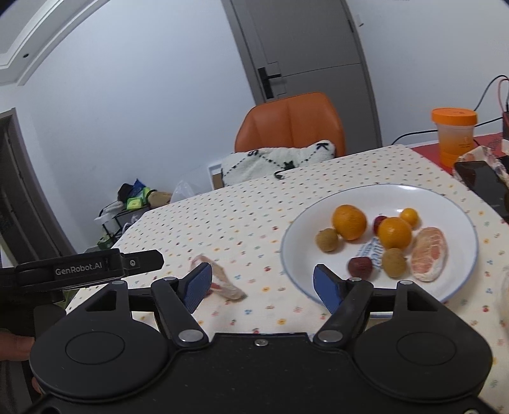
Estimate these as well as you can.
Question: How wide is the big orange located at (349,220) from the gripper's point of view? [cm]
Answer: 4.2 cm

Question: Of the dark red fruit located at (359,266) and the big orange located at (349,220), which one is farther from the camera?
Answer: the big orange

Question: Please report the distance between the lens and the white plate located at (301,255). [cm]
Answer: 24.5 cm

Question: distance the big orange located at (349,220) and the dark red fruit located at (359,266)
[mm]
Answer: 62 mm

